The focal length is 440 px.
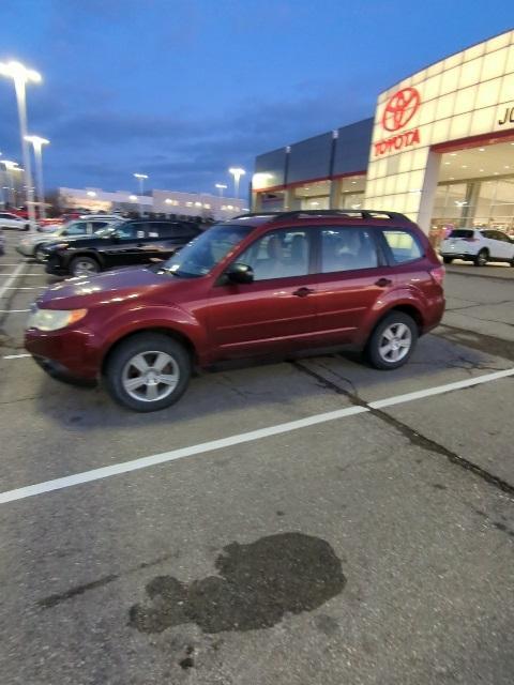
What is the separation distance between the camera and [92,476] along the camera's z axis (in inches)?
120

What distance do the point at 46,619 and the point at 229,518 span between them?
1057 mm

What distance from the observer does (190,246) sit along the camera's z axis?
5.05 m

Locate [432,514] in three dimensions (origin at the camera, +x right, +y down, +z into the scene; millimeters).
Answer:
(1099, 1079, 2734)

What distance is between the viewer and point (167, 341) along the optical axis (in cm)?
403

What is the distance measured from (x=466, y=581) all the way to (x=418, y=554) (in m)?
0.26

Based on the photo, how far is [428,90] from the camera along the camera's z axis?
23625 millimetres

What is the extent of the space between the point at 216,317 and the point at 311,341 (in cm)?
114

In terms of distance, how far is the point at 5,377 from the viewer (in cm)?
491

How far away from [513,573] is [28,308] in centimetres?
899

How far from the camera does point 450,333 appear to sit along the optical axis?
7.27 metres

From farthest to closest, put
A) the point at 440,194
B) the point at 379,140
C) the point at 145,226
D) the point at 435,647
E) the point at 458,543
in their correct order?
the point at 440,194
the point at 379,140
the point at 145,226
the point at 458,543
the point at 435,647

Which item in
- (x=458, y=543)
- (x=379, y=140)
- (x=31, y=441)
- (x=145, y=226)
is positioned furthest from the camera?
(x=379, y=140)

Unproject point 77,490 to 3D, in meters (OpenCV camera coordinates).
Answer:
(-1.19, 0.99, 2.89)

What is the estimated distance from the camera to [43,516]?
8.67ft

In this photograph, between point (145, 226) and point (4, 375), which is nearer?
point (4, 375)

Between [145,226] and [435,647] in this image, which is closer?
[435,647]

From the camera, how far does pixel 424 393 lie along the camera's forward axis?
15.2 feet

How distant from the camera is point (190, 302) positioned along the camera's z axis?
159 inches

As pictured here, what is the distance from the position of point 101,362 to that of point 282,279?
1942mm

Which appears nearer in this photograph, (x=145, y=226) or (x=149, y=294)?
(x=149, y=294)

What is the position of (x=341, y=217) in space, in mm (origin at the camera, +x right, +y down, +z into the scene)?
(968, -1437, 5016)

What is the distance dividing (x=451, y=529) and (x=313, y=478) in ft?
2.98
